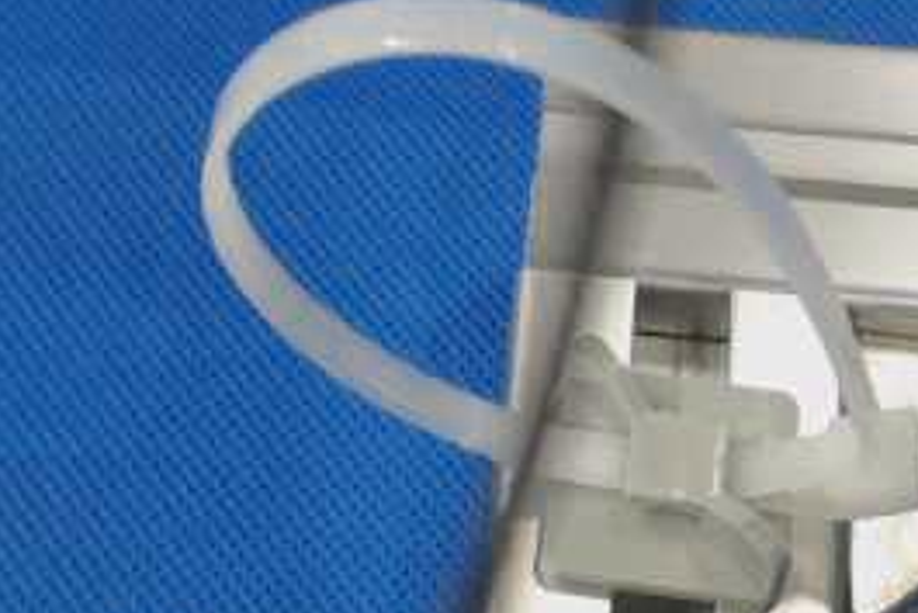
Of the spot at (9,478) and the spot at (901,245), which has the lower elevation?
The spot at (9,478)
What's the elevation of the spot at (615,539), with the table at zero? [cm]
3.3 cm
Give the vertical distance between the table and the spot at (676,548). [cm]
3.3 cm
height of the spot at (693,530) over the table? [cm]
3.3 cm
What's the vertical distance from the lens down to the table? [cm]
18.9 cm
